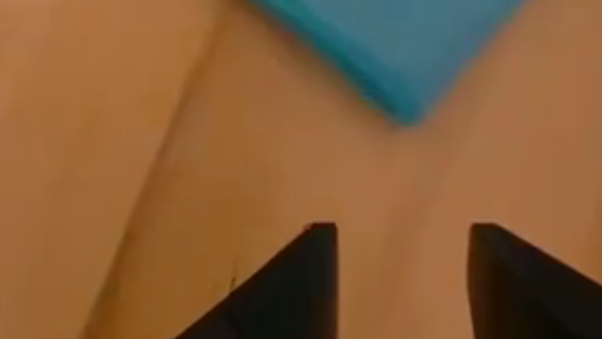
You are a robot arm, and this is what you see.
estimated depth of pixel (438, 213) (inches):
7.7
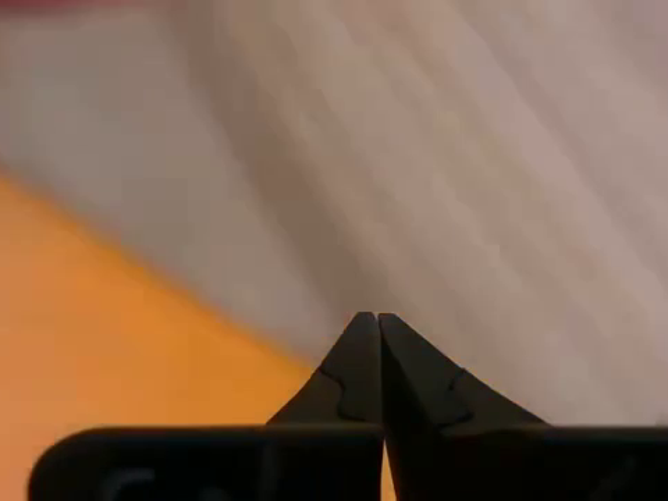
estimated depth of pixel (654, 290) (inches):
7.9
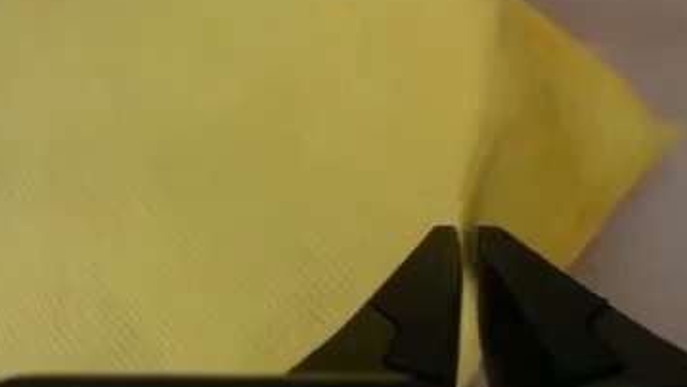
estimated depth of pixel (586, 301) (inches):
2.9
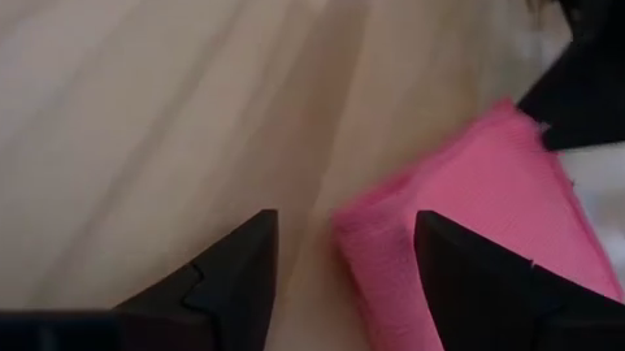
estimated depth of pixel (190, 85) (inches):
4.2
